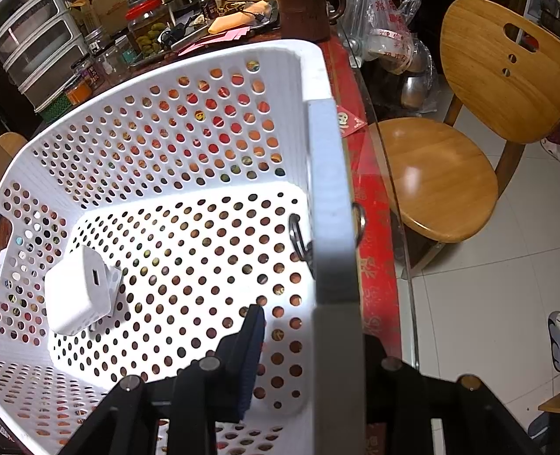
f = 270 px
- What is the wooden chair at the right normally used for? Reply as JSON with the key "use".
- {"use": "sitting on"}
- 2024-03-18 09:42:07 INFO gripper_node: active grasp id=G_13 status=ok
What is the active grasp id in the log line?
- G_13
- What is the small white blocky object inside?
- The container full of holes
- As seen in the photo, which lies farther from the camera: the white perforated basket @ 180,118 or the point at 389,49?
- the point at 389,49
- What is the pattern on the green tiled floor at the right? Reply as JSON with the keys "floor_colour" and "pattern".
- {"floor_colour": "light grey, not green", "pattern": "plain tiles with visible joint lines"}
